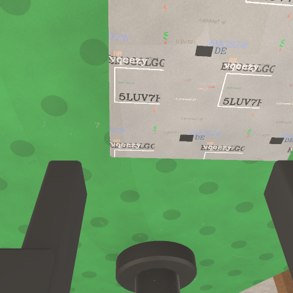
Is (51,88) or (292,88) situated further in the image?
(51,88)

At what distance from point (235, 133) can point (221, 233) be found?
17.5cm

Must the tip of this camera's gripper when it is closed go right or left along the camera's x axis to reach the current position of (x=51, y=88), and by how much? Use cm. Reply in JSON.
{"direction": "left", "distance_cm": 7.1}

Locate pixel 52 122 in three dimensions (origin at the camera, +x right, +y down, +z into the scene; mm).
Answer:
(-65, -16, 233)

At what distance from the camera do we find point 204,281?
0.42 m

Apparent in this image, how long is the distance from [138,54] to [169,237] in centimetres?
23.2

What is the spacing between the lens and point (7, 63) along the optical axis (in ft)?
0.66

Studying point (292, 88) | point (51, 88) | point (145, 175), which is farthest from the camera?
point (145, 175)

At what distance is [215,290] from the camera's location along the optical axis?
0.44 meters

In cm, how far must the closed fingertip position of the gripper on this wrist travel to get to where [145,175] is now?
16.1

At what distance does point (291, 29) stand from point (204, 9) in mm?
44

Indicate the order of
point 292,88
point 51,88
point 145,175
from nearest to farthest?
point 292,88, point 51,88, point 145,175

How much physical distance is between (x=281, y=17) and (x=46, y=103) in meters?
0.15

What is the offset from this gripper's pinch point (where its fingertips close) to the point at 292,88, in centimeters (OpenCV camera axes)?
(6.9, -4.3, 6.2)

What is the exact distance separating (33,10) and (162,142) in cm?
10.1

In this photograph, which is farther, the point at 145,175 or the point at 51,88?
the point at 145,175

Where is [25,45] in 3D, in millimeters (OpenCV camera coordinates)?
(-69, -58, 193)

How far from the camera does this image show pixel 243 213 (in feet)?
1.04

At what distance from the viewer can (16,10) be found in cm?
17.9

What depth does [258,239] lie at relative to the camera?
1.160 ft

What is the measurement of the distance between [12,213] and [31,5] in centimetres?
19.4

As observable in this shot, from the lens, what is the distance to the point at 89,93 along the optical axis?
0.22 meters

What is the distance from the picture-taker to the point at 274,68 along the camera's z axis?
0.17 metres

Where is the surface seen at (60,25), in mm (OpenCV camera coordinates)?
(-48, -67, 185)

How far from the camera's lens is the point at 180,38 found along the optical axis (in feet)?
0.51
